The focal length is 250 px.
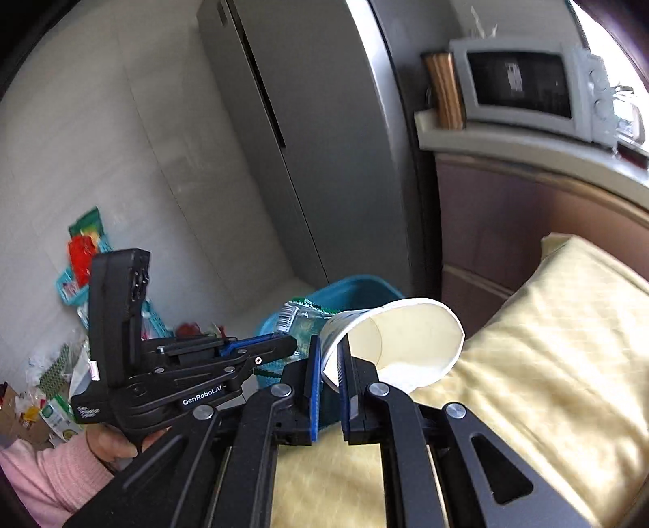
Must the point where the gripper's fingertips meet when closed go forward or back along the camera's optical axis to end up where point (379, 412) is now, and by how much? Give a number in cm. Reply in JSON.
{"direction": "back", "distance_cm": 5.6}

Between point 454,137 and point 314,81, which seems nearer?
point 454,137

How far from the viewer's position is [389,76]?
381 millimetres

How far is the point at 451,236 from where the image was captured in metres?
0.585

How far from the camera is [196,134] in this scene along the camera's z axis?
0.956 meters

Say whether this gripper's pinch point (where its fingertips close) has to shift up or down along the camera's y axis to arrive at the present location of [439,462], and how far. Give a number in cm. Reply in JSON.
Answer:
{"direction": "down", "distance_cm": 2.0}

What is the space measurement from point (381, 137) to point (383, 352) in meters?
0.465

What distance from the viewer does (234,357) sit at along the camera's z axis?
0.159 m

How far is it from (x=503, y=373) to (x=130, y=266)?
0.812 ft

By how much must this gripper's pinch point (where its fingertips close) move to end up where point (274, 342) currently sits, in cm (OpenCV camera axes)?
(-4.1, 1.0, 5.5)

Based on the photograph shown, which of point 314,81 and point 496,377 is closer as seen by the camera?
point 496,377

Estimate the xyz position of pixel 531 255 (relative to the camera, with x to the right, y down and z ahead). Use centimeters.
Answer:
(44.4, -5.7, 40.3)

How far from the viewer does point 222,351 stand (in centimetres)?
18.4

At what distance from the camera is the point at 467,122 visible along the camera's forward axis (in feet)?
1.576

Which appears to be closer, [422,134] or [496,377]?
[496,377]

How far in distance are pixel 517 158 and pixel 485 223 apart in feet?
0.601

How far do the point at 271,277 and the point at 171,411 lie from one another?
1437mm

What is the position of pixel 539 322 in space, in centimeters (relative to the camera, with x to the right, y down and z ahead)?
(18.1, 3.5, 15.2)

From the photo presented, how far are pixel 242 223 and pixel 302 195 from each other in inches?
21.07

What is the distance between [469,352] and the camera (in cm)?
16.5

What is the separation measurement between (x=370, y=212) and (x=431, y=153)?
0.759ft

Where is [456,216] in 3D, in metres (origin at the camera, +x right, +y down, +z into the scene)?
(0.316, -0.158, 0.535)

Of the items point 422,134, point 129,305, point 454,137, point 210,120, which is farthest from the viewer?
point 210,120

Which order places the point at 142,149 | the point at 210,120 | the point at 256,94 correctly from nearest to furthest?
1. the point at 256,94
2. the point at 142,149
3. the point at 210,120

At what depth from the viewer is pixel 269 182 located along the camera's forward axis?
106.4 cm

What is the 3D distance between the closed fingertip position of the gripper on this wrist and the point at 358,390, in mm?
47

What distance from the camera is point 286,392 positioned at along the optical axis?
0.076 m
